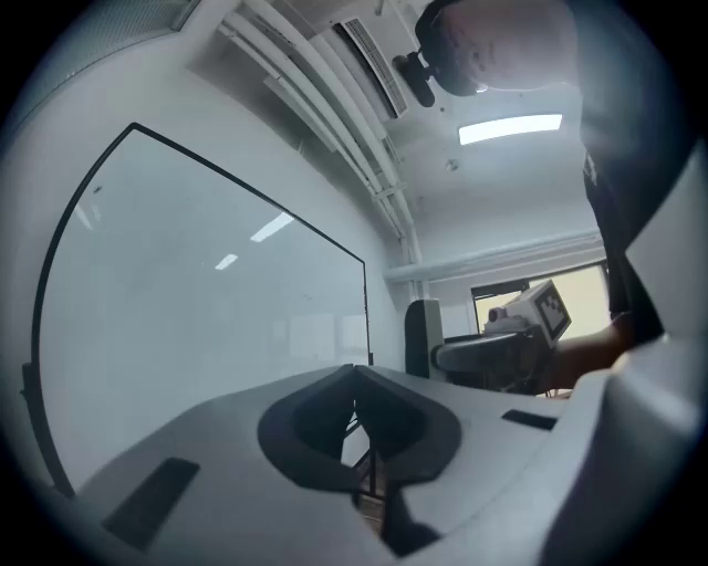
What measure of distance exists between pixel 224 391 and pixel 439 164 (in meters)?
2.970

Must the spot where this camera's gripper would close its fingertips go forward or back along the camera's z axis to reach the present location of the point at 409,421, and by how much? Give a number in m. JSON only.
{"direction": "back", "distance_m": 0.051}

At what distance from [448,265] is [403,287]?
81.5 cm

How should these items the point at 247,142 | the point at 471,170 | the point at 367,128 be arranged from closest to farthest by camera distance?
the point at 247,142 → the point at 367,128 → the point at 471,170

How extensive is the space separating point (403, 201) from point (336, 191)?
871mm

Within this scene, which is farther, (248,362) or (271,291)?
(271,291)

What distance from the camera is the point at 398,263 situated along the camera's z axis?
263.4 centimetres

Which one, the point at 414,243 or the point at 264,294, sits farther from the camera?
the point at 414,243

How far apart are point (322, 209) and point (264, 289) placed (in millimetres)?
1105

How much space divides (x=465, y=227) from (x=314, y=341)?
2774 mm

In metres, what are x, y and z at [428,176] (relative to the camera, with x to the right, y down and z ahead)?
(1.131, -1.612, 2.166)

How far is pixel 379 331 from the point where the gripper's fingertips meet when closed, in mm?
1945

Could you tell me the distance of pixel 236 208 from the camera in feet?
1.361

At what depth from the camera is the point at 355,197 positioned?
203.6cm

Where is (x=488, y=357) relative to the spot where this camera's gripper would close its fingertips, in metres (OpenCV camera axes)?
(0.129, 0.024, 0.025)

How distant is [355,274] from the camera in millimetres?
995

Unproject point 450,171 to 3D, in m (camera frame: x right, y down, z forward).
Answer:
(1.449, -1.658, 2.032)

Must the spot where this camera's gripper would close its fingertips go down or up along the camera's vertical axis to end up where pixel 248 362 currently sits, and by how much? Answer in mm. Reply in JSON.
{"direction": "down", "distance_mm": 160}

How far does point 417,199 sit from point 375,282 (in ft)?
5.852

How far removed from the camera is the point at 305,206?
3.873 feet

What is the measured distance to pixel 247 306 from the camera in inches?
16.18

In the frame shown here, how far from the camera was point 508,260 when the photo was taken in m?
1.704

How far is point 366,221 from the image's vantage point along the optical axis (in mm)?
2210

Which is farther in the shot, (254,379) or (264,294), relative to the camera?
(264,294)

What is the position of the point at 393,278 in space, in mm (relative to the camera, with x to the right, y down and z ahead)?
(562, -59, 2360)

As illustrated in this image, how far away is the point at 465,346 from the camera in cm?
14.4

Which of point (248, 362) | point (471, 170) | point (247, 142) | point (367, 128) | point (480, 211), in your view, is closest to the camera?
point (248, 362)
